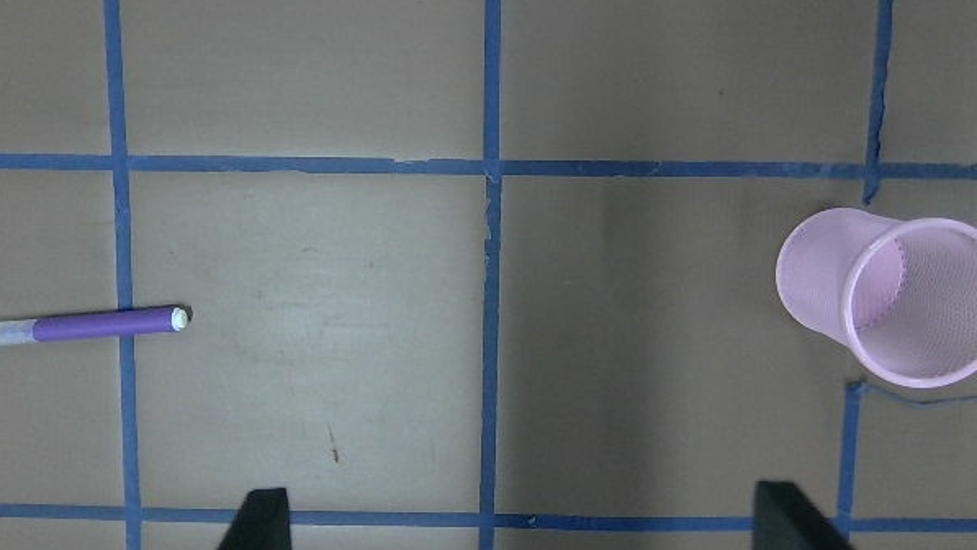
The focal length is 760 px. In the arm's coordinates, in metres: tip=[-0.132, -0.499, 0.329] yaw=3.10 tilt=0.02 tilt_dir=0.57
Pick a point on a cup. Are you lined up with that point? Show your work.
Cup: pixel (881, 284)
Where the gripper would land: (485, 257)
Gap right in the image ≈ 0.256 m
Gap up in the image ≈ -0.019 m
Image right, in the arm's axes = (cos(yaw), sin(yaw)) = (cos(3.10), sin(3.10)) = (-0.999, 0.042)
Image up, in the arm's axes = (-sin(yaw), cos(yaw)) = (-0.042, -0.999)
Move = gap right × image right + gap up × image up = 0.256 × (-0.999, 0.042) + (-0.019) × (-0.042, -0.999) = (-0.255, 0.030) m
Target = tip + move = (-0.132, -0.499) + (-0.255, 0.030) = (-0.387, -0.469) m
Distance to move = √((-0.255)² + 0.030²) = 0.257 m
Lined up (within 0.02 m)? 0.257 ≥ 0.02, so no
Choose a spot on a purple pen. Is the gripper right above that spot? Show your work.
Purple pen: pixel (149, 320)
Where the gripper would land: (485, 257)
Gap right in the image ≈ -0.217 m
Gap up in the image ≈ -0.038 m
Image right, in the arm's axes = (cos(yaw), sin(yaw)) = (cos(3.10), sin(3.10)) = (-0.999, 0.042)
Image up, in the arm's axes = (-sin(yaw), cos(yaw)) = (-0.042, -0.999)
Move = gap right × image right + gap up × image up = -0.217 × (-0.999, 0.042) + (-0.038) × (-0.042, -0.999) = (0.218, 0.029) m
Target = tip + move = (-0.132, -0.499) + (0.218, 0.029) = (0.086, -0.470) m
Distance to move = √(0.218² + 0.029²) = 0.220 m
Lined up (within 0.02 m)? 0.220 ≥ 0.02, so no
